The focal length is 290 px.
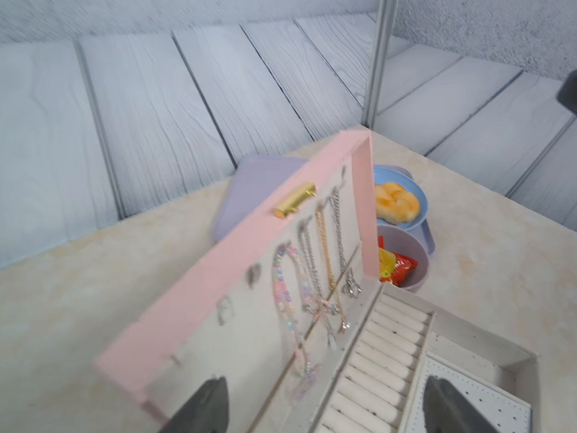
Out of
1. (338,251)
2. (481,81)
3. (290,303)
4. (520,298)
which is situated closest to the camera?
(290,303)

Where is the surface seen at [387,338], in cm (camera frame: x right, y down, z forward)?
(10.7, 12.2, 29.4)

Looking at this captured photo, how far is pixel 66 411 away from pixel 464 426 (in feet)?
1.260

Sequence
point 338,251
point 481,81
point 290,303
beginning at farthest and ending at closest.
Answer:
point 481,81 → point 338,251 → point 290,303

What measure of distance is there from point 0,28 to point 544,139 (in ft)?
2.844

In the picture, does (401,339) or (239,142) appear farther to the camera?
(239,142)

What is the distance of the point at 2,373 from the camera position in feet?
1.102

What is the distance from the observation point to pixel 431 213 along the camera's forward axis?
526 mm

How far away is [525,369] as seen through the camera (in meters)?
0.311

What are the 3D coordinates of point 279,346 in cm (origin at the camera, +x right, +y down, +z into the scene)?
(-0.5, 9.6, 22.5)

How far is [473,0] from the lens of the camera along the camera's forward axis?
54.8cm

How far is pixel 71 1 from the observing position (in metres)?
0.397

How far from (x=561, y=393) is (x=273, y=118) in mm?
632

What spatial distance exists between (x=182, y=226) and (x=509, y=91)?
2.248 feet

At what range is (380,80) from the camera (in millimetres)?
748

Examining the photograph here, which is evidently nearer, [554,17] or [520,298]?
[520,298]

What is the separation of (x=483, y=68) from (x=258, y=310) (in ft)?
2.234

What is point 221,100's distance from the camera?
0.561m

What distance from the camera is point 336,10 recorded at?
635 mm

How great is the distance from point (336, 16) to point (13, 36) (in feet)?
1.821

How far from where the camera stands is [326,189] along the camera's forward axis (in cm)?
22.3

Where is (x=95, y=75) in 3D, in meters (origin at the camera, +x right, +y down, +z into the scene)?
(-0.271, -0.186, 0.440)

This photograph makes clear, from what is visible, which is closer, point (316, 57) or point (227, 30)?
point (227, 30)
